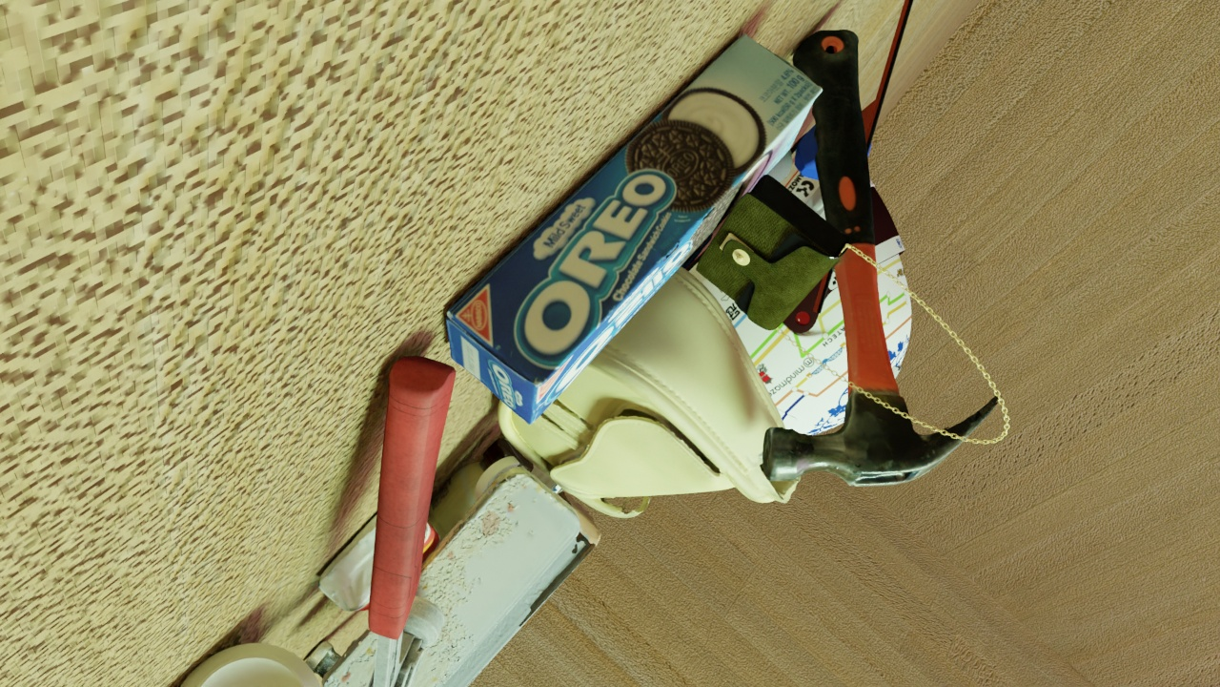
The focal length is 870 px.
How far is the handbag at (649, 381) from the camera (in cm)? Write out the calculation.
Edges: (525, 459), (723, 310)
Physical size parallel to the image plane: about 16.6 cm
Apparent size = sqrt((723 - 525)^2 + (459 - 310)^2) = 248 px
Depth = focal length * physical size / apparent size = 870 * 16.6 / 248 = 58.2 cm
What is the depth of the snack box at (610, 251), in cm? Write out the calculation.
Edges: (783, 59), (477, 379)
Physical size parallel to the image plane: about 22.1 cm
Apparent size = sqrt((783 - 477)^2 + (379 - 59)^2) = 443 px
Depth = focal length * physical size / apparent size = 870 * 22.1 / 443 = 43.4 cm
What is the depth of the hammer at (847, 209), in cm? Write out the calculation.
Edges: (853, 34), (819, 471)
Physical size parallel to the image plane: about 27.9 cm
Apparent size = sqrt((853 - 819)^2 + (471 - 34)^2) = 438 px
Depth = focal length * physical size / apparent size = 870 * 27.9 / 438 = 55.4 cm
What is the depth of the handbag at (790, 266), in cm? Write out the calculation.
Edges: (742, 199), (898, 371)
Physical size parallel to the image plane: about 12.1 cm
Apparent size = sqrt((898 - 742)^2 + (371 - 199)^2) = 232 px
Depth = focal length * physical size / apparent size = 870 * 12.1 / 232 = 45.4 cm
